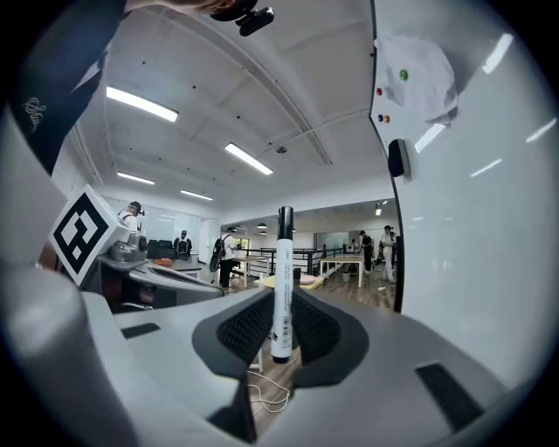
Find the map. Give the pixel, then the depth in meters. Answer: I can't answer that: there isn't a map in the photo.
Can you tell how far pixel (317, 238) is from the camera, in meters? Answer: Roughly 5.21 m
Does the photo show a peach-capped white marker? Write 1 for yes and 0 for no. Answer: 0
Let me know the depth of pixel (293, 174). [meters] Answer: Roughly 3.77 m
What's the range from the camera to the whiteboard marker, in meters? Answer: Roughly 0.11 m
